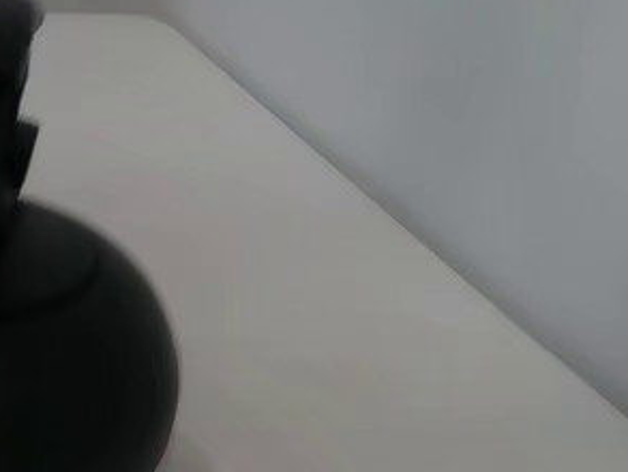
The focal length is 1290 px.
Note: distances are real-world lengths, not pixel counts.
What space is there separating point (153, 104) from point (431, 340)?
0.783 ft

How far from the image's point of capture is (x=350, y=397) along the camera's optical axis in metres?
0.48

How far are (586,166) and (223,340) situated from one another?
15.3 centimetres

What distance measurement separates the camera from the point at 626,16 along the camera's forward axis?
1.574 feet

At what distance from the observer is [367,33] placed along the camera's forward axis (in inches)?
24.07

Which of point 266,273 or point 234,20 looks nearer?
point 266,273

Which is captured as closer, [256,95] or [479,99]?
[479,99]

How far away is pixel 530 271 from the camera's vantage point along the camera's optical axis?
54.1cm

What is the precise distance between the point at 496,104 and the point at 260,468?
19.7 centimetres

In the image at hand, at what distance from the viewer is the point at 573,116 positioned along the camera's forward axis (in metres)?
0.51

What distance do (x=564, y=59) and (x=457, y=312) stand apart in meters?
0.11

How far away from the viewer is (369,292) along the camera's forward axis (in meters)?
0.55

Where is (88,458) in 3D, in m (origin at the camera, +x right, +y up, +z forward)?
(-0.057, -0.056, 0.323)

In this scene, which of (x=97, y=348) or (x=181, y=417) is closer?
(x=97, y=348)

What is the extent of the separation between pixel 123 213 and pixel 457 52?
0.526 ft

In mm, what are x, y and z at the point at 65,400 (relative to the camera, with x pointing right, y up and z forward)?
(-62, -41, 321)

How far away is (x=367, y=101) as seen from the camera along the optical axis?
620mm

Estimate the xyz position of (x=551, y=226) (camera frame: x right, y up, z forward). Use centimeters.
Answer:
(9.5, 0.4, 52.7)

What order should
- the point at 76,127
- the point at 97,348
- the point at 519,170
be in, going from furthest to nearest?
the point at 76,127 → the point at 519,170 → the point at 97,348

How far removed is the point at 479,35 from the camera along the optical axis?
547 millimetres

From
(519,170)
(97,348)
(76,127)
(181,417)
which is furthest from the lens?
(76,127)

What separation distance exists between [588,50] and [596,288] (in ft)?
0.30

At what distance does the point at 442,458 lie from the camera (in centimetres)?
45.5
